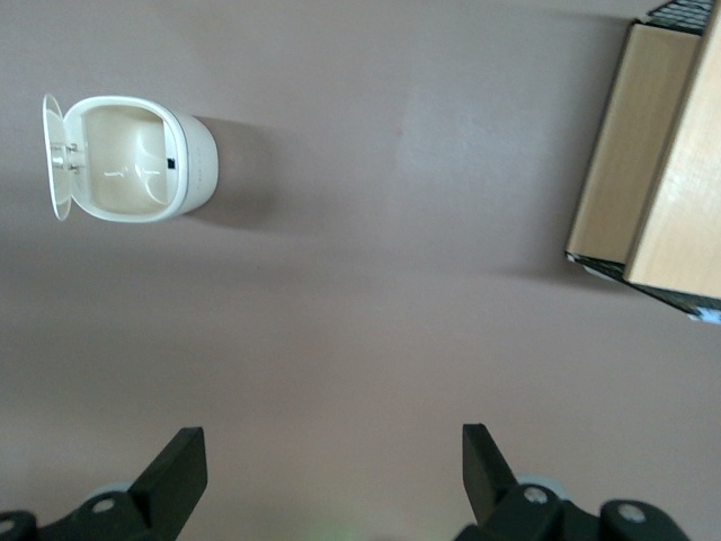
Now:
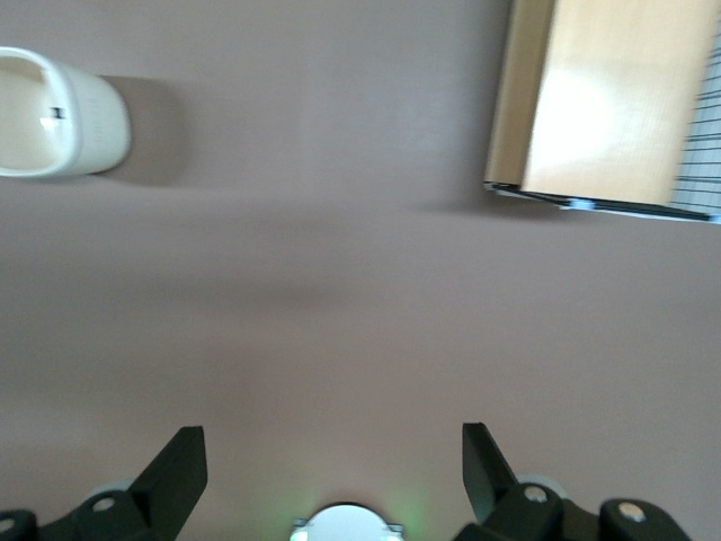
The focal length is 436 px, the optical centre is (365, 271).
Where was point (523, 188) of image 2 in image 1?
[628, 278]
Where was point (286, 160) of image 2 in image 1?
[372, 214]
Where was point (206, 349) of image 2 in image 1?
[267, 391]
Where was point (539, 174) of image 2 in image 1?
[646, 267]
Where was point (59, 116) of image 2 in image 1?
[171, 167]
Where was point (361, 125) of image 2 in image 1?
[450, 187]
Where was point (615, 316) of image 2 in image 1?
[676, 389]
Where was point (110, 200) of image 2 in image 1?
[189, 237]
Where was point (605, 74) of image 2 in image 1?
out of view
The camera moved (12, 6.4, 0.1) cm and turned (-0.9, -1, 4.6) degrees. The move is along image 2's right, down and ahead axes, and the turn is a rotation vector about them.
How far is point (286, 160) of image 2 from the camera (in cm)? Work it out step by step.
In image 1: (372, 214)
Lens distortion: small
With the camera's turn undone = (372, 214) rotated by (0.9, 1, -4.6) degrees = (375, 206)
Parallax in x = 375 - 286 = 89 px
Pixels from centre = 375 - 365 = 10 px
Depth = (focal length * move right - pixels from centre * move ahead) / parallax = (436 * 12 - 10 * 0.1) / 89 = (5232 - 1) / 89 = 5231 / 89 = 58.8 cm
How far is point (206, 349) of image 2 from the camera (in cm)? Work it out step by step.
In image 1: (267, 391)
Lens distortion: small
With the camera's turn undone = (267, 391) rotated by (0.9, 1, -4.6) degrees = (285, 390)
Parallax in x = 285 - 206 = 79 px
Pixels from centre = 285 - 365 = -80 px
Depth = (focal length * move right - pixels from centre * move ahead) / parallax = (436 * 12 - (-80) * 0.1) / 79 = (5232 - (-8)) / 79 = 5240 / 79 = 66.3 cm
